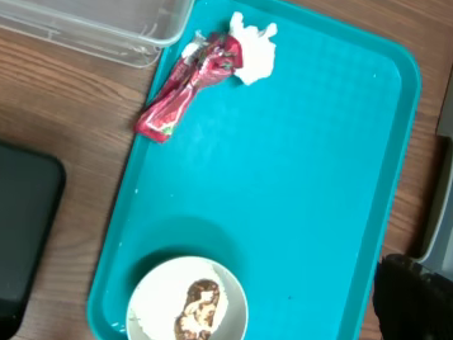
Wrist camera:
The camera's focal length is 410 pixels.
1. The distance from the gripper fingertips to the bowl at (157,301) is what, in cm? Number only.
36.5
2. left/right distance from the fingertips to the tray at (262,192)
Report lengths in cm.
right by 9.3
3. Where along the depth axis is the tray at (262,192), counting from the camera, in cm? Number only.
46.6
